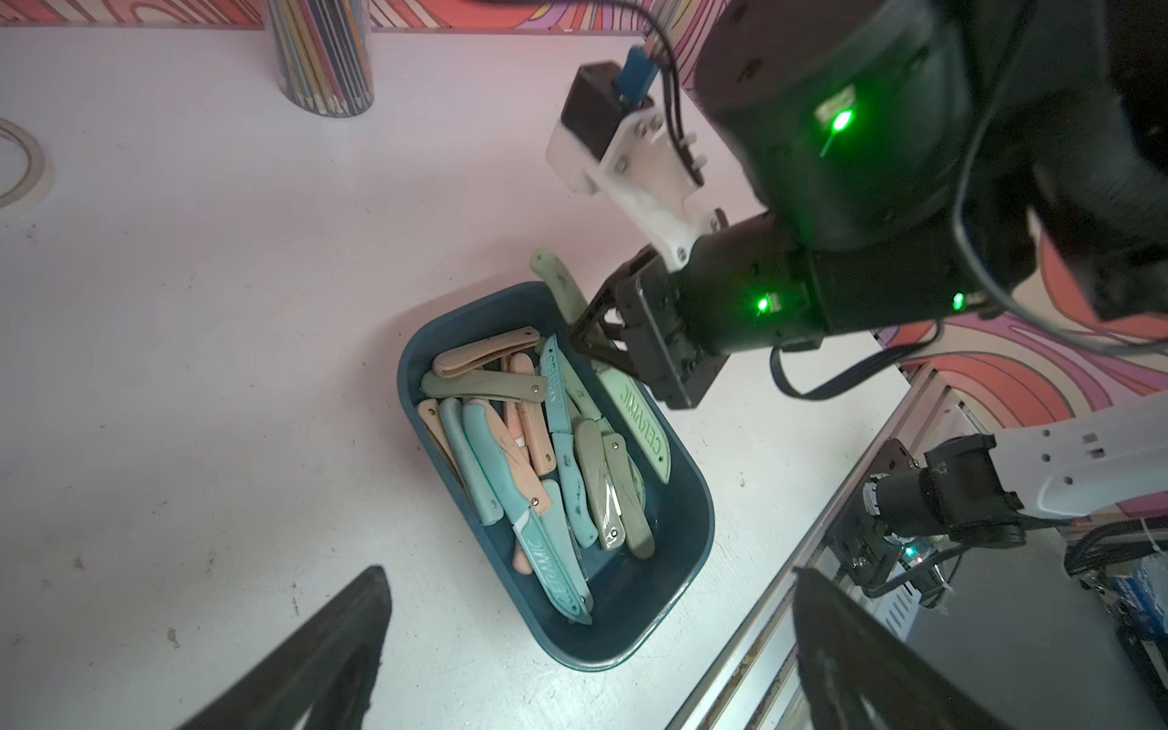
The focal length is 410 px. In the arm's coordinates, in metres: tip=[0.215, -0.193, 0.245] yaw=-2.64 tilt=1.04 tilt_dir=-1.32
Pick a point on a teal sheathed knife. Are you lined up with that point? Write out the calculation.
Teal sheathed knife: pixel (529, 528)
Going straight down, the gripper lands at: (455, 600)
Offset right in the picture ≈ 0.044 m
Offset up in the picture ≈ 0.042 m
Picture right, in the arm's axes = (cos(yaw), sin(yaw)) = (cos(-2.64), sin(-2.64)) = (-0.877, -0.481)
Picture up, in the arm's axes = (-sin(yaw), cos(yaw)) = (0.481, -0.877)
Move = offset right × picture right + offset up × picture up = 0.044 × (-0.877, -0.481) + 0.042 × (0.481, -0.877) = (-0.018, -0.058) m
New position = tip + move = (0.215, -0.193) + (-0.018, -0.058) = (0.197, -0.251) m
Length of the move = √((-0.018)² + (-0.058)²) = 0.061 m
Lined up (within 0.02 m)? 0.061 ≥ 0.02, so no
